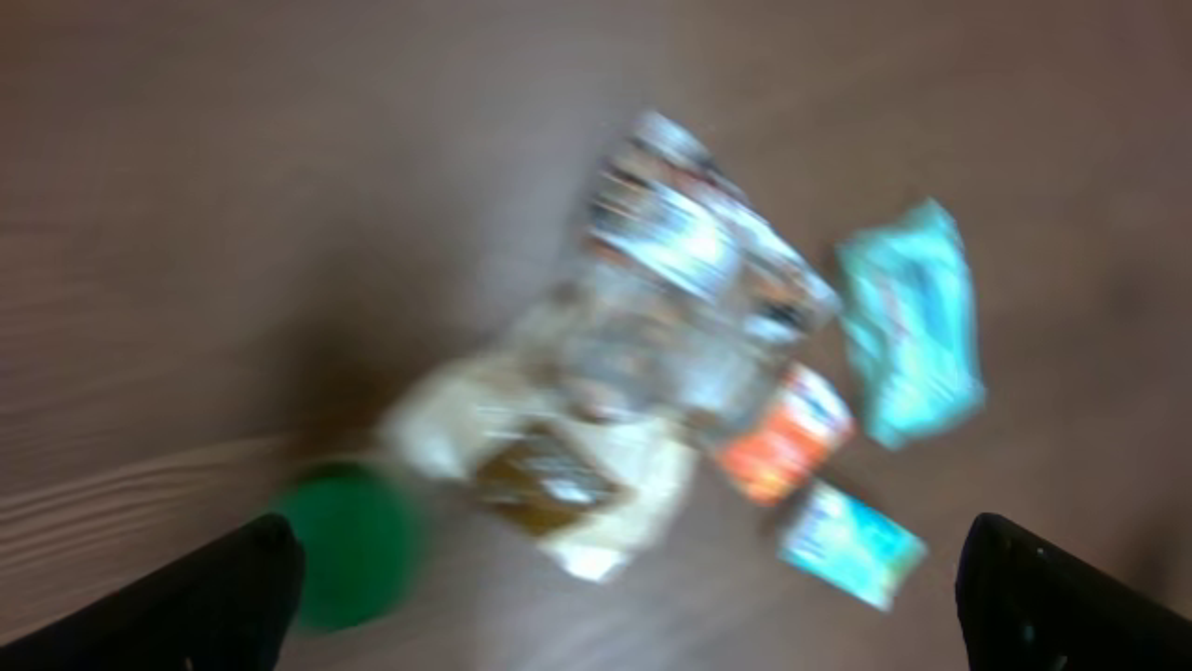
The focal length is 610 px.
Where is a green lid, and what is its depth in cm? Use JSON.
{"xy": [354, 519], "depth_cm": 24.2}
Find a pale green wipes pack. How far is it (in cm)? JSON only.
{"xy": [907, 317], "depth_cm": 34.3}
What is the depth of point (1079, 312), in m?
0.403
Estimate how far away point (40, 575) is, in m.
0.297
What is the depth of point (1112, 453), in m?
0.423
